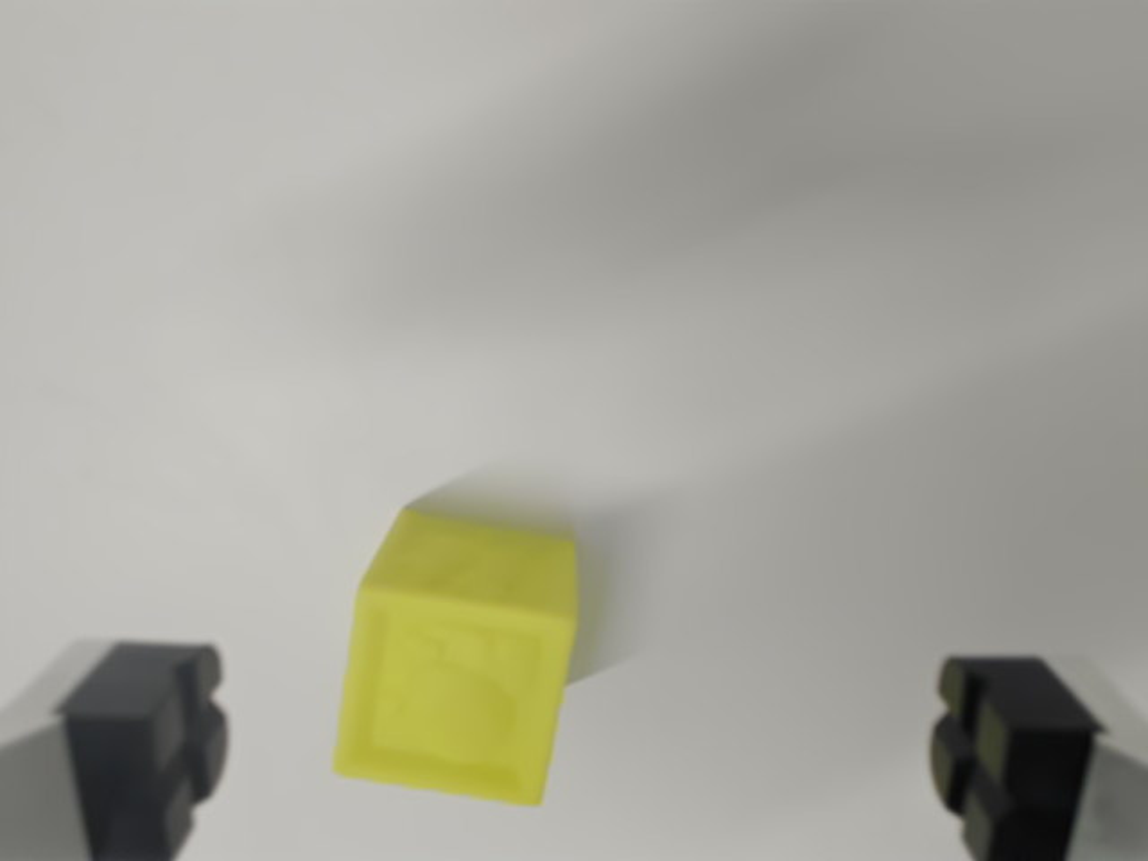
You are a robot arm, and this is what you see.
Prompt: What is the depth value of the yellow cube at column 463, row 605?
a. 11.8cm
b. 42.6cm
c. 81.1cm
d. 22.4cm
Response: d. 22.4cm

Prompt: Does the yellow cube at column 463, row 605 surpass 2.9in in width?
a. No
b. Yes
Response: a. No

